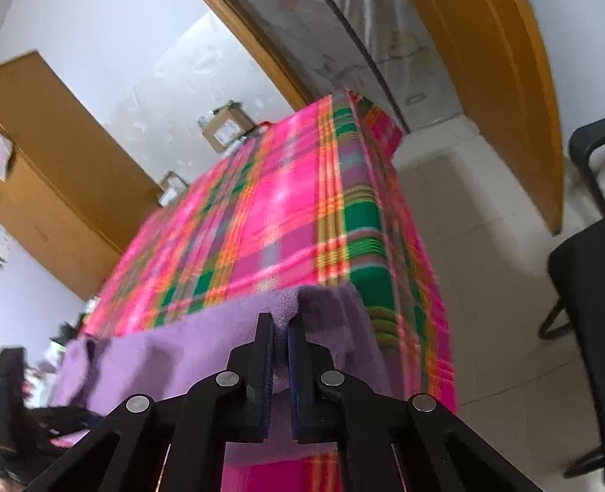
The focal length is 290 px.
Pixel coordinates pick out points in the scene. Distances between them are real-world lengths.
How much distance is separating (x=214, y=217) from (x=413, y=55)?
1490 millimetres

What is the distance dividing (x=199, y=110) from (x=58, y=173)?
0.790 metres

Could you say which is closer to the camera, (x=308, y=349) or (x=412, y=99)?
(x=308, y=349)

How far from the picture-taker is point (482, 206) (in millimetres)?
999

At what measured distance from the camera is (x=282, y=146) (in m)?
0.507

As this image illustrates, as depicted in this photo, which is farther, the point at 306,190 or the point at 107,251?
the point at 107,251

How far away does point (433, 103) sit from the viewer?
4.745 feet

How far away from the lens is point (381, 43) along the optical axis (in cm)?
125.0

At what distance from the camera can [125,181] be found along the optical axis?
139.6 centimetres

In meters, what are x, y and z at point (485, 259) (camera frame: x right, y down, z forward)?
(0.632, 0.045, 0.863)

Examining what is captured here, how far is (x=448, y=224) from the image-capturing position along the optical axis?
1.056m

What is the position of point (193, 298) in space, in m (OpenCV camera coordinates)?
(-0.133, 0.065, 0.336)

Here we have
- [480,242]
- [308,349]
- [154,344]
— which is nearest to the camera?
[308,349]

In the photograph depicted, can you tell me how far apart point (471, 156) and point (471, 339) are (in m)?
0.903

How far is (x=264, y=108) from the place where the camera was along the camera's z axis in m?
1.296

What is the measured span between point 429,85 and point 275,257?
1615 millimetres

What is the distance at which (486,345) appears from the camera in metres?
0.689

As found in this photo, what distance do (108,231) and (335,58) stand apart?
1.480m

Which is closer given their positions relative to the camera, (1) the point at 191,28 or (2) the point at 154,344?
(2) the point at 154,344

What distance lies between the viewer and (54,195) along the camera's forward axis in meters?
0.985

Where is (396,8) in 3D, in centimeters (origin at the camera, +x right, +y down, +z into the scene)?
(51.8, -123.0, 109.3)

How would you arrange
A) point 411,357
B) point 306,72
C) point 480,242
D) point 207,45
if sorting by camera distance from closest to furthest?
point 411,357 → point 480,242 → point 207,45 → point 306,72

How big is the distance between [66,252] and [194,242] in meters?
1.395
